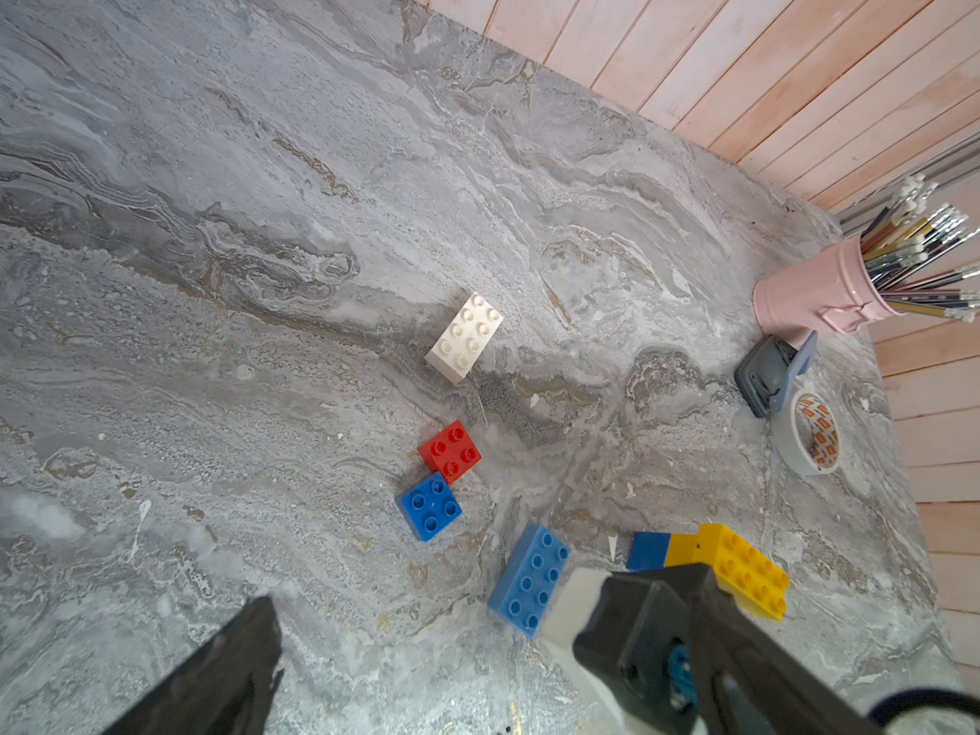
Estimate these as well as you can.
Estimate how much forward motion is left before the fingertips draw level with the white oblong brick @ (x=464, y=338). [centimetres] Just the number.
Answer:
23.0
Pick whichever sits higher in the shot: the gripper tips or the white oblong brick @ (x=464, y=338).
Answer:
the white oblong brick @ (x=464, y=338)
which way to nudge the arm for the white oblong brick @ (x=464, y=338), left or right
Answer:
left
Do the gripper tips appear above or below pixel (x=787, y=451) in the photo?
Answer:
below
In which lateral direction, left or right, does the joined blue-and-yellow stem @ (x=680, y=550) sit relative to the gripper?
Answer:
right
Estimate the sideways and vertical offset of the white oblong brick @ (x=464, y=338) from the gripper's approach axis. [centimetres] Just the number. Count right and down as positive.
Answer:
-1.4, 3.2
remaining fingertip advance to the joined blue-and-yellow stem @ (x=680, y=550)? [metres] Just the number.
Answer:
0.152
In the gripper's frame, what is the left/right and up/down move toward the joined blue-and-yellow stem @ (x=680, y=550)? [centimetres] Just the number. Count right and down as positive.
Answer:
14.3, 15.5
